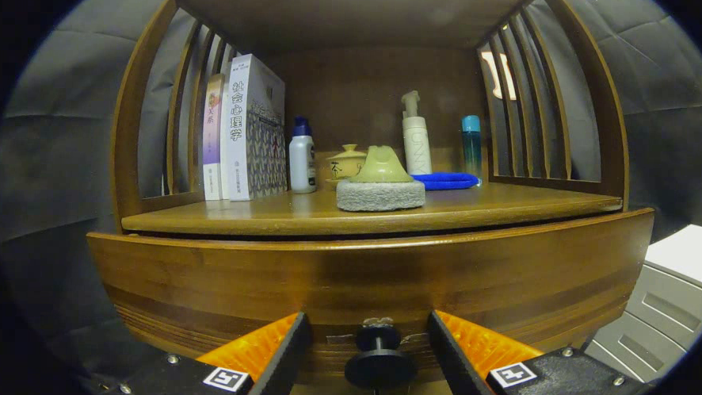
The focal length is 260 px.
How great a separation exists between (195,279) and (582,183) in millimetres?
407

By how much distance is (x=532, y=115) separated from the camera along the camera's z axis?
0.320 meters

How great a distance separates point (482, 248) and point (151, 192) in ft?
3.017

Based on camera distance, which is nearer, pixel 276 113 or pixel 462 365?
pixel 462 365

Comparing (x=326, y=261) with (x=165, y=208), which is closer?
(x=326, y=261)

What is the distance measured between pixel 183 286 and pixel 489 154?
56.5cm

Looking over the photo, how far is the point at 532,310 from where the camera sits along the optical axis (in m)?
0.140

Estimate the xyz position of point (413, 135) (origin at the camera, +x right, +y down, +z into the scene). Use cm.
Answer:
(10.7, -12.4, 42.6)

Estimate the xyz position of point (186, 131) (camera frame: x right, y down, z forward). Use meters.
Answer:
(-0.249, -0.116, 0.324)

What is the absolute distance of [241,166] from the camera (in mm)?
326

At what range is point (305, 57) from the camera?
0.499 metres

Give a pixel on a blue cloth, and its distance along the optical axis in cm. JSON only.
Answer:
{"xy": [447, 181], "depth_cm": 35.1}

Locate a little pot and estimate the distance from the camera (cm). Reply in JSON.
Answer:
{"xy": [347, 164], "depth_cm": 39.7}

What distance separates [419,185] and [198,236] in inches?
7.15

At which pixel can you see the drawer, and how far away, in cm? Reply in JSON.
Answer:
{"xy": [357, 283], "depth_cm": 14.5}

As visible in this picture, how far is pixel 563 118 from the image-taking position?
0.239 m

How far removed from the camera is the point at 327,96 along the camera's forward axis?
0.505 m

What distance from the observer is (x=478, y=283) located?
14.1 centimetres

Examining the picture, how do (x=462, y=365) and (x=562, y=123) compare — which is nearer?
(x=462, y=365)

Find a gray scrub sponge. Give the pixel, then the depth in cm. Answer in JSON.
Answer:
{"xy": [381, 189], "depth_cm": 19.3}

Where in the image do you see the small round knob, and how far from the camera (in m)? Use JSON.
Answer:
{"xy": [379, 364], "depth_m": 0.104}

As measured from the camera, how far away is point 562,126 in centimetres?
24.2
